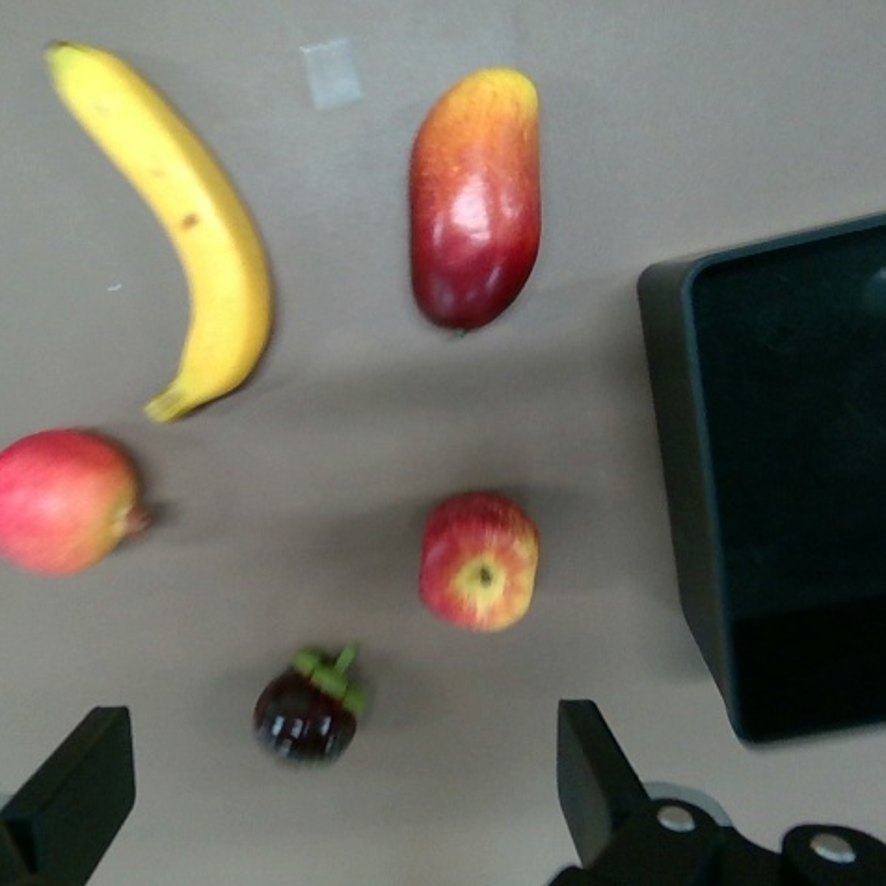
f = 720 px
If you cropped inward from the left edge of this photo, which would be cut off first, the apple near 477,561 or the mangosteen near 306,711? The mangosteen.
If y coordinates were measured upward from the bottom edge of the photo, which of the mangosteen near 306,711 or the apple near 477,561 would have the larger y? The apple.
